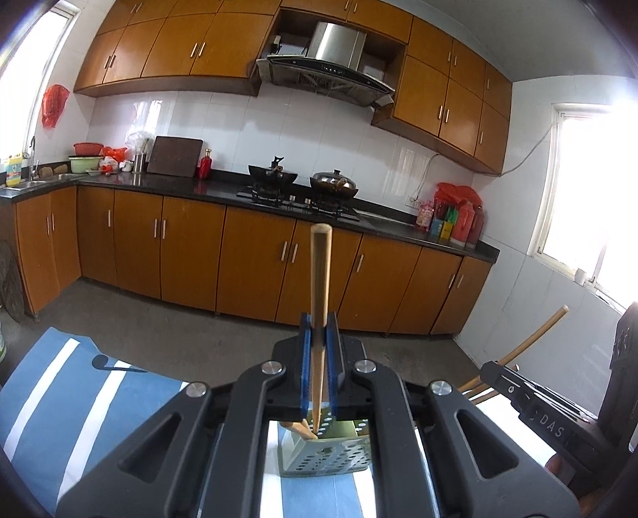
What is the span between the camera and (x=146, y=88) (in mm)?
1190

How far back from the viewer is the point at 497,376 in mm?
143

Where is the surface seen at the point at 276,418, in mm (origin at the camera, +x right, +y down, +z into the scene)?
(-13, 50, 65)

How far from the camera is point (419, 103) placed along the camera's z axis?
1.32 metres

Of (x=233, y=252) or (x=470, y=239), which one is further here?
(x=470, y=239)

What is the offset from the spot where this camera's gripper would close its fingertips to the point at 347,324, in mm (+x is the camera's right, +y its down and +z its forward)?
(198, 402, 1489)

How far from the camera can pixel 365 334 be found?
1.75 m

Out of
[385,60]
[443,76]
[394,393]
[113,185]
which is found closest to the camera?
[394,393]

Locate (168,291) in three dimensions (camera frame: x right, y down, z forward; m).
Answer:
(-0.954, 0.199, 1.346)

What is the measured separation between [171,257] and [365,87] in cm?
156.7

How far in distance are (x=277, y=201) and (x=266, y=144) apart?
61.6 centimetres

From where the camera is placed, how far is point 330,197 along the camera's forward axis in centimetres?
153.8

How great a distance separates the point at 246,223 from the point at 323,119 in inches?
40.75

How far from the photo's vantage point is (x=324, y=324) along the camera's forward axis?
107mm

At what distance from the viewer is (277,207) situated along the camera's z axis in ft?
4.26

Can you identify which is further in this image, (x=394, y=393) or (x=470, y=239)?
(x=470, y=239)

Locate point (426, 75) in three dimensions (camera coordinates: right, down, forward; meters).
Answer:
(0.766, -1.307, 1.243)

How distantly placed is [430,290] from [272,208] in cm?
119.7

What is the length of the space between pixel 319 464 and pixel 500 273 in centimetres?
195.6

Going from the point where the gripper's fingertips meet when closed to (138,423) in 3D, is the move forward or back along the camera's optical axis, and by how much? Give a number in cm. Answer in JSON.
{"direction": "forward", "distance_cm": 9.2}

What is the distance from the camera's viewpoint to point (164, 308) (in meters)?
1.38

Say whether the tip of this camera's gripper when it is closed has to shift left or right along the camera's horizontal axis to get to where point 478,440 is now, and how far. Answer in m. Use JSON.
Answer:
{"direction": "right", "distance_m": 0.046}

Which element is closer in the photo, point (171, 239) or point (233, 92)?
point (171, 239)

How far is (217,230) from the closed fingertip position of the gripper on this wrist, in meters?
1.27

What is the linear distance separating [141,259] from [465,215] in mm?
2305

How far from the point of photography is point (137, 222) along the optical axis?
115.4 centimetres

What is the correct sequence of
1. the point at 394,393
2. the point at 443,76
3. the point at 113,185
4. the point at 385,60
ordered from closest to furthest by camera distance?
1. the point at 394,393
2. the point at 113,185
3. the point at 443,76
4. the point at 385,60
